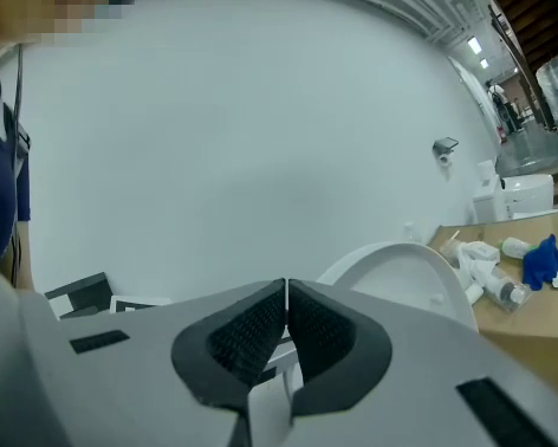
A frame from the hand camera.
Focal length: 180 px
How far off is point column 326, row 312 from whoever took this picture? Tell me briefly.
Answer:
Its depth is about 8.2 centimeters.
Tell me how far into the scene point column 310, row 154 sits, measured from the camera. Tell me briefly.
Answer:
It's 56.6 centimeters away.
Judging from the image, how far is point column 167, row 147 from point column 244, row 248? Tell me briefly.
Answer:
My estimate is 36.3 centimeters.
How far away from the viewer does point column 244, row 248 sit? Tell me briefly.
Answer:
Approximately 48.8 centimeters.
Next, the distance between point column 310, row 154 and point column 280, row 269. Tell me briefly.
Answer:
Looks like 38.2 centimeters.
